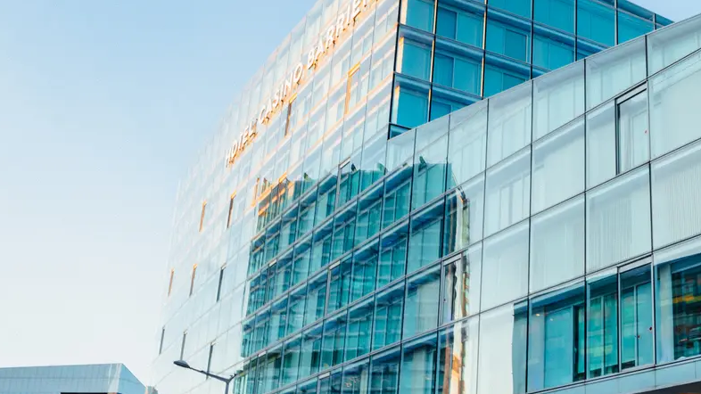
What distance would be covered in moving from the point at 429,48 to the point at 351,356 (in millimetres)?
17028

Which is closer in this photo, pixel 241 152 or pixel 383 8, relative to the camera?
pixel 383 8

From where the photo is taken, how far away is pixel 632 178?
23.4 metres

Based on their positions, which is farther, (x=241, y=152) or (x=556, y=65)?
(x=241, y=152)

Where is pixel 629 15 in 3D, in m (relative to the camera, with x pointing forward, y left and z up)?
(52.31, -17.74, 11.58)

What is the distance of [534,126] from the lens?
28461 mm

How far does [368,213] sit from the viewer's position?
38.6 meters

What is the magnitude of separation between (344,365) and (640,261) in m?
17.1

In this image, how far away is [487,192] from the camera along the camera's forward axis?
98.0 feet

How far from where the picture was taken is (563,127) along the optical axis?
2704cm

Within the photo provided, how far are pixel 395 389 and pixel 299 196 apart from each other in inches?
728

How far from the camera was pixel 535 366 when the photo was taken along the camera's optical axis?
81.7ft

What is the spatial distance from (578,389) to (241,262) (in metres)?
34.9

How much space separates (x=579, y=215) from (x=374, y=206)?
14.4 m

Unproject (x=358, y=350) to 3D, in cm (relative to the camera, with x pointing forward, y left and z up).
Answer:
(3541, -36, -656)

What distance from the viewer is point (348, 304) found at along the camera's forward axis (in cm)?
3779

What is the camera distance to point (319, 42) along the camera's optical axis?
5433cm

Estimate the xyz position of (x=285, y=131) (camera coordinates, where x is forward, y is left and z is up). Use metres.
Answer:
(54.20, 3.78, 3.96)

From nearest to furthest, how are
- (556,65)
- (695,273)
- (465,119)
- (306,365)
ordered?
(695,273) → (465,119) → (306,365) → (556,65)

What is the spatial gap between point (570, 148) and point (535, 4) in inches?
967

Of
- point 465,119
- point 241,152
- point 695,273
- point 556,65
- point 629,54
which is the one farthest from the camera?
point 241,152

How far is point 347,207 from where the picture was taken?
135 ft

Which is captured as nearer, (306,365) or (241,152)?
(306,365)
